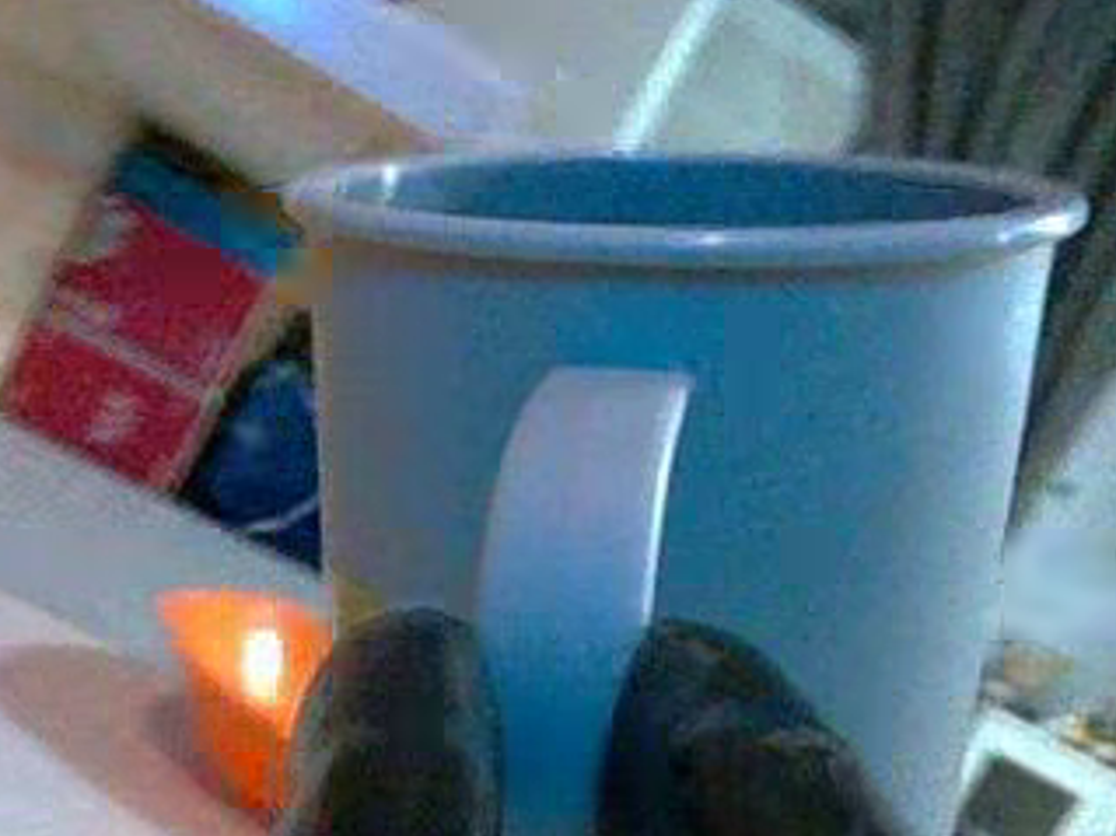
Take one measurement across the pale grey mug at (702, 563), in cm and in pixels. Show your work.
Real span ≈ 6.6 cm
Edges: (327, 563), (995, 563)
Span in the image = 995 - 327 = 668 px
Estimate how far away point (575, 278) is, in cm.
11.0
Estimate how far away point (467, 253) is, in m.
0.114
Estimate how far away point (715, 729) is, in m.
0.079
